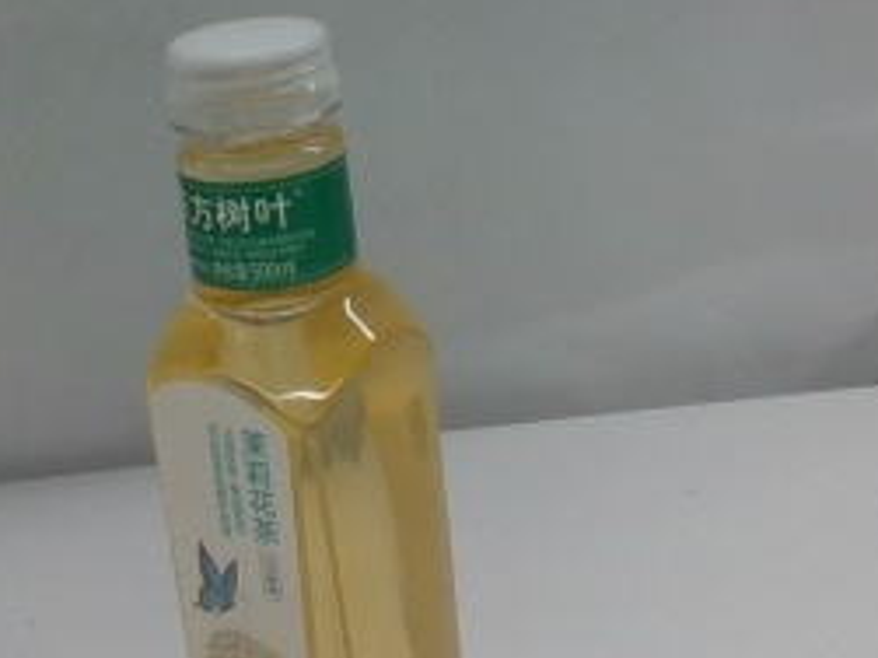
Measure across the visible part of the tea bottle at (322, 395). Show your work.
Physical size ~ 7.0 cm
Opposite edges: (148, 411), (434, 386)
Size in the image = sqrt((434 - 148)**2 + (411 - 386)**2) = 287 px
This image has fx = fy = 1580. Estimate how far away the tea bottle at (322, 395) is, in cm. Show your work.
Distance from the camera = focal length * physical size / size in the image = 1580 * 7.0 / 287 = 38.5 cm
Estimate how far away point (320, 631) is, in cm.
37.0
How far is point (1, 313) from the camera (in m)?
0.608
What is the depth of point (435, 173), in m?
0.595
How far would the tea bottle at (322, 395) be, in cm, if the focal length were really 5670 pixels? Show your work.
Distance from the camera = focal length * physical size / size in the image = 5670 * 7.0 / 287 = 138.3 cm
